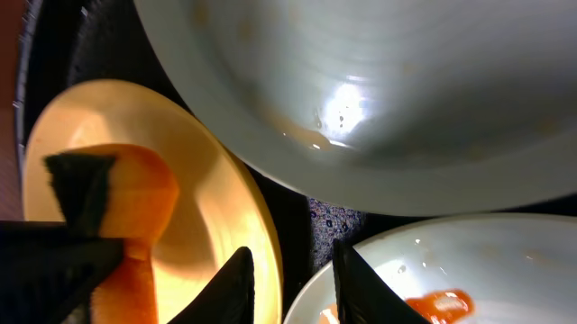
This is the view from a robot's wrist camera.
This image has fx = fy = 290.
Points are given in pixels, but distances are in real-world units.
As the crow flies, the spot at pixel (x=118, y=264) to the spot at pixel (x=423, y=240) is 122 mm.
Along the camera's viewing axis, the spot at pixel (x=423, y=240) is 97 mm out.
From the look of it, the spot at pixel (x=63, y=77) is 174 mm from the camera.
The range from the camera to the spot at pixel (x=513, y=179) is 89 mm.
Of the spot at pixel (x=97, y=102) and the spot at pixel (x=428, y=297), the more remote from the camera is the spot at pixel (x=97, y=102).
The spot at pixel (x=97, y=102) lies at a distance from the spot at pixel (x=513, y=179) of about 187 mm.
Relative to the camera, the spot at pixel (x=232, y=85) sits at a depth of 123 mm.
The spot at pixel (x=118, y=264) sits 125 mm from the camera.
